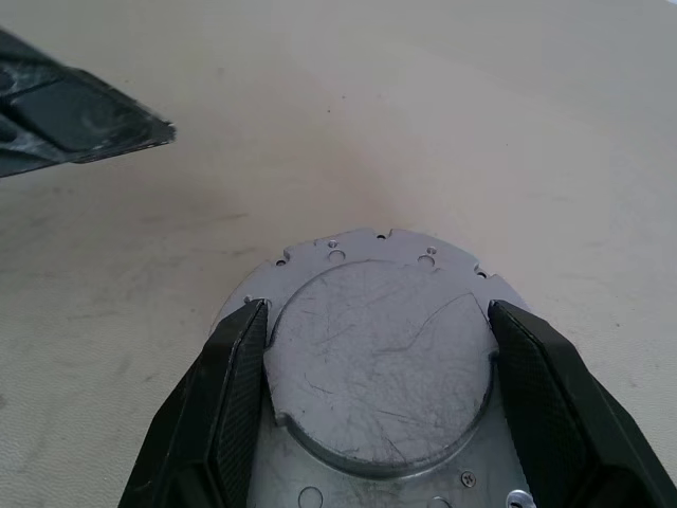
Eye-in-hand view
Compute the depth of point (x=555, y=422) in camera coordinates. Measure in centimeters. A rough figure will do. 7 centimetres.
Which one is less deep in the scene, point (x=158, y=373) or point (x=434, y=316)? Point (x=434, y=316).
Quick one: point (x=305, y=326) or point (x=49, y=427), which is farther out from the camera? Point (x=49, y=427).
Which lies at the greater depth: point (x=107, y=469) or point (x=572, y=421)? Point (x=107, y=469).
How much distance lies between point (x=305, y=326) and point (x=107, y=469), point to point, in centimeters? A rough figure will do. 7 centimetres.
